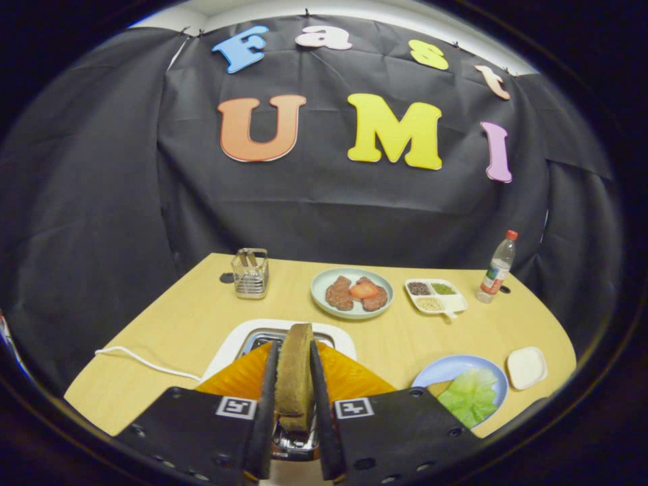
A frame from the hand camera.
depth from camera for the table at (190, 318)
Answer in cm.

Roughly 37.4 centimetres

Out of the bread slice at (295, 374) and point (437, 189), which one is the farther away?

Point (437, 189)

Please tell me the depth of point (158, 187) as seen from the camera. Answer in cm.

Roughly 58.7 centimetres

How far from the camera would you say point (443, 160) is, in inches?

Roughly 26.7 inches

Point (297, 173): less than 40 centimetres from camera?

No

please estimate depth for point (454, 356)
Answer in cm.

Roughly 28.3 centimetres

